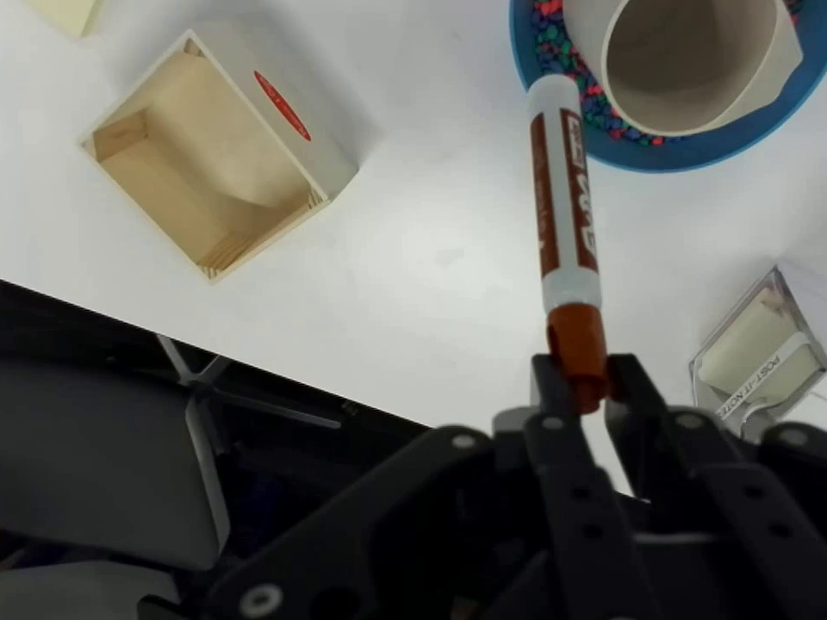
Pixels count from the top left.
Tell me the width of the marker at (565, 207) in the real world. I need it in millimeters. 16 mm or so.
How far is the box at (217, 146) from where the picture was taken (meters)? Roughly 0.489 m.
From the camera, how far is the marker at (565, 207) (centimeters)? 18.6 cm or so.
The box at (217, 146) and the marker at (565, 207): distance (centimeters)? roughly 39.0 cm
